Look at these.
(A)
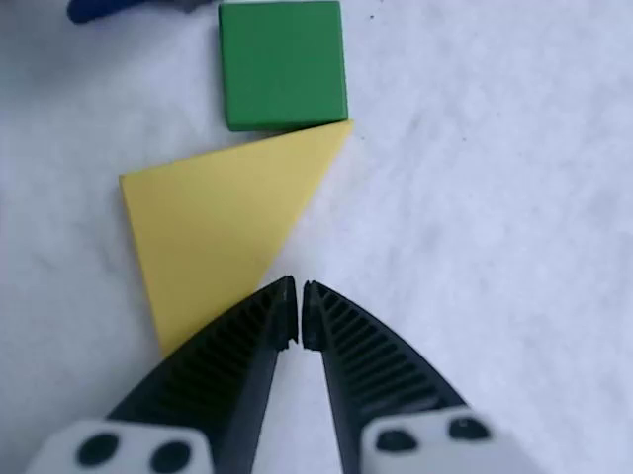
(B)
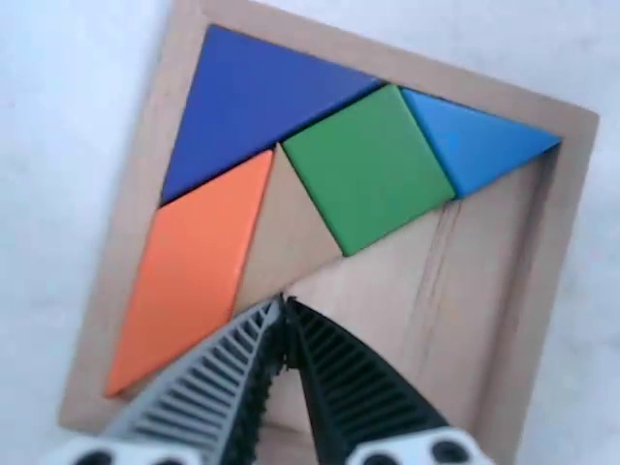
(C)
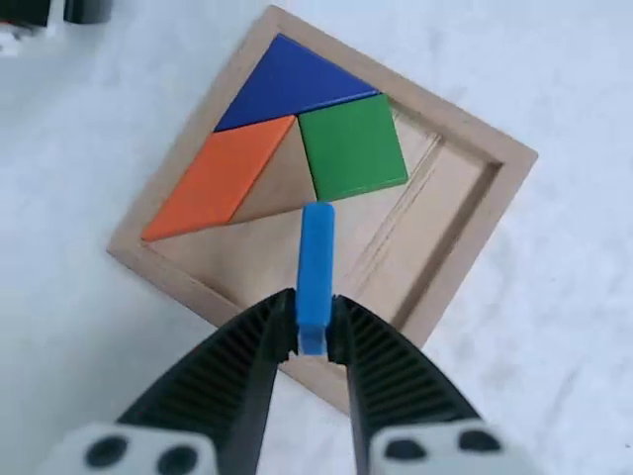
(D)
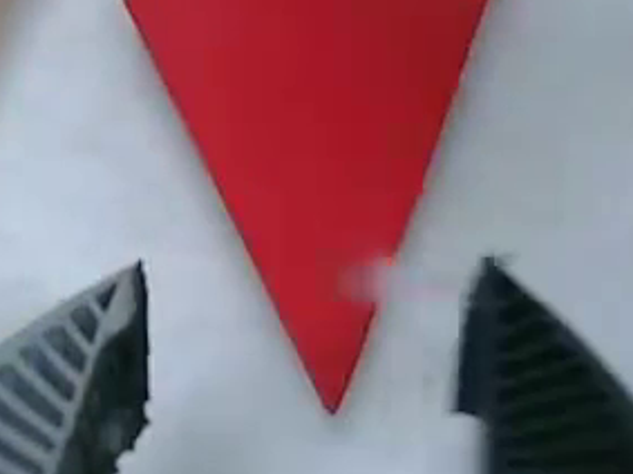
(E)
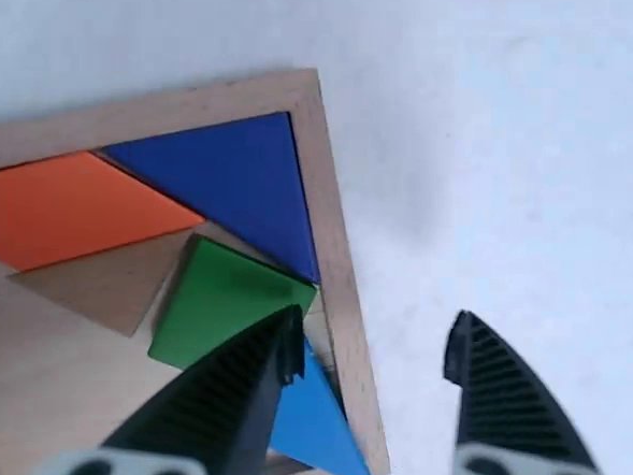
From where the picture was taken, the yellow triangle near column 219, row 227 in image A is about 132 millimetres away.
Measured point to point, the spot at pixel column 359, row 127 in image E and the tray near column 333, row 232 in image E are 32 millimetres apart.
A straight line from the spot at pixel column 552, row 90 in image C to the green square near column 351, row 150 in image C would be 89 millimetres long.
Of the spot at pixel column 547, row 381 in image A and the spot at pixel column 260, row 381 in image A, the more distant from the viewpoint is the spot at pixel column 547, row 381 in image A.
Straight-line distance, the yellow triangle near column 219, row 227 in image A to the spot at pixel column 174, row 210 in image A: 14 millimetres.
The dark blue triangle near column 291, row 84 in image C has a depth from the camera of 184 millimetres.
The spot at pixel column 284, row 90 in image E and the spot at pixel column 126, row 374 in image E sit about 94 millimetres from each other.
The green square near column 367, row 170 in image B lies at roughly 121 millimetres from the camera.
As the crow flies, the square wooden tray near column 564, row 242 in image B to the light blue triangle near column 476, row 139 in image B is 41 millimetres.
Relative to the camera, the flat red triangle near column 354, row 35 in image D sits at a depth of 145 millimetres.
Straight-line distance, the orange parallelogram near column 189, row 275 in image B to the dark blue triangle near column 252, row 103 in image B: 49 millimetres.
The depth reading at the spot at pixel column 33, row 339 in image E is 139 millimetres.
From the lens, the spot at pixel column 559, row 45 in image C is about 190 millimetres away.
